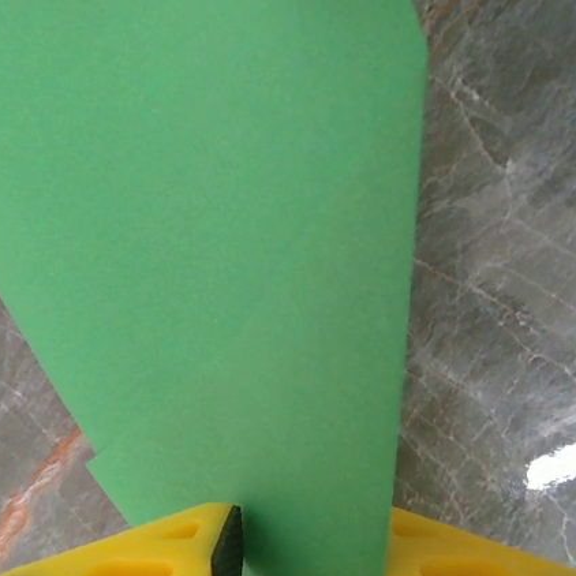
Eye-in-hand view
- depth of the paper plane located at (212,246)
Give it in mm. Reply in plain English.
- It's 100 mm away.
- side-to-side offset of the paper plane located at (212,246) from fingertips
Give it in mm. Reply in plain English.
- That's 16 mm to the left.
- up or down, end-effector frame, gripper line to the paper plane located at (212,246), how far
Give it in mm. Reply in plain English.
- Offset is 42 mm up.
